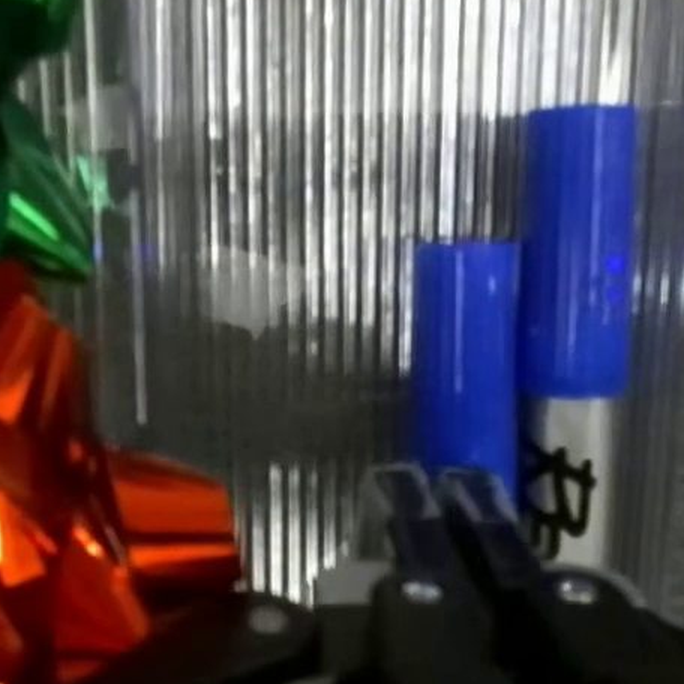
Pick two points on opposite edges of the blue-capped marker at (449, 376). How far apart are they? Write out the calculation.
Physical size ~ 1.6 cm
Edge pixels: (413, 376), (516, 376)
Size in the image = 516 - 413 = 103 px
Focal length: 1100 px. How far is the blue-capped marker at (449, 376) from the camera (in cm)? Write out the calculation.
Depth = focal length * physical size / size in the image = 1100 * 1.6 / 103 = 17.1 cm
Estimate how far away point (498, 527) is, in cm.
14.6
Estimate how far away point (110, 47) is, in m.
0.18
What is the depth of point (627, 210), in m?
0.17
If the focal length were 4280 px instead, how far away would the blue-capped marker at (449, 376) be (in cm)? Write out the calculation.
Depth = focal length * physical size / size in the image = 4280 * 1.6 / 103 = 66.5 cm
